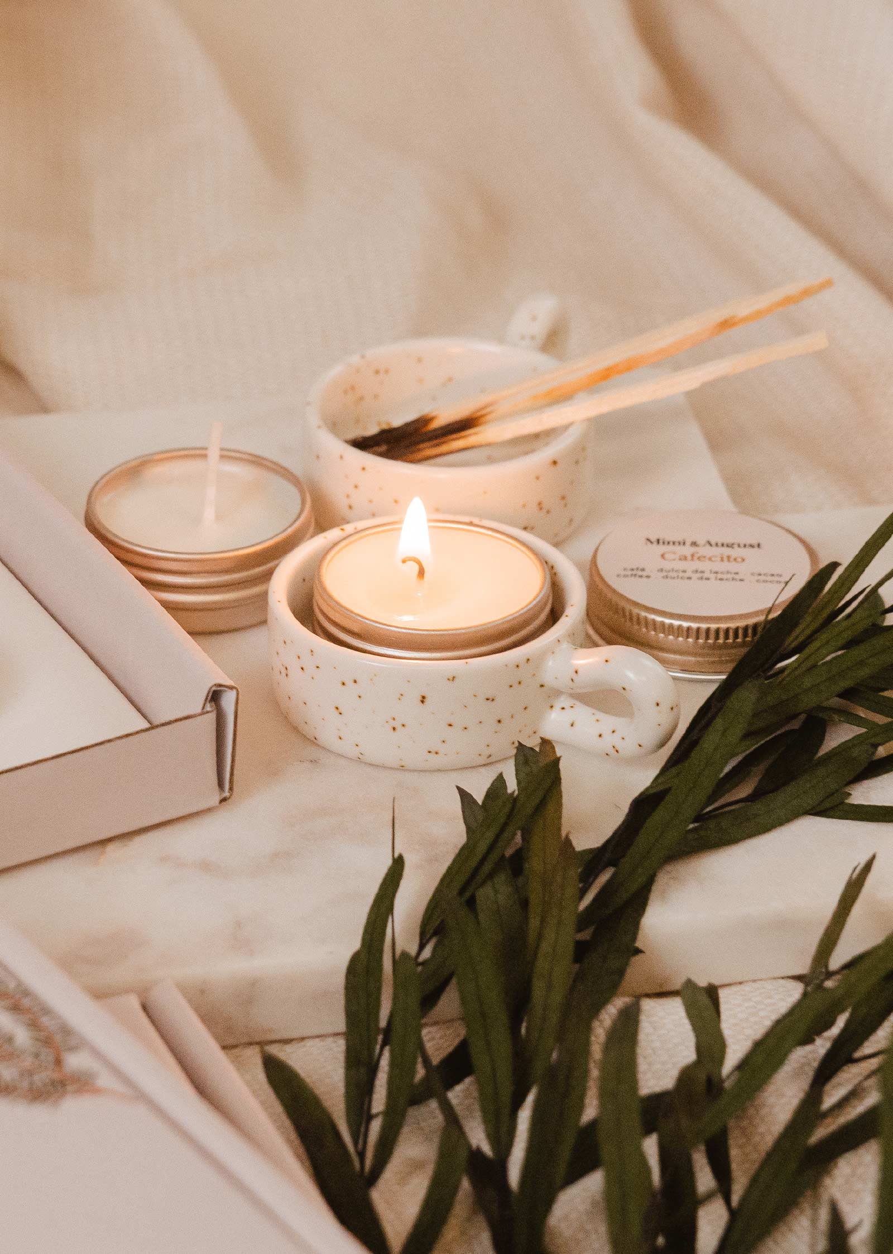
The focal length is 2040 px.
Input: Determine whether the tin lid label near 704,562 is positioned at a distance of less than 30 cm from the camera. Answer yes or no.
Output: No
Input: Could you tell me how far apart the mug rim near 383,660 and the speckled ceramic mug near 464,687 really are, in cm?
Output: Around 1.7 cm
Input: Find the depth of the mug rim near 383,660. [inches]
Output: Around 15.4 in
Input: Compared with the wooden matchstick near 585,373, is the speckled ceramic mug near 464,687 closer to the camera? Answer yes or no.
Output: Yes
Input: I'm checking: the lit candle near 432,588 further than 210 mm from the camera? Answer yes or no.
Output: Yes
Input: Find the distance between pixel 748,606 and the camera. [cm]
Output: Around 43.8 cm
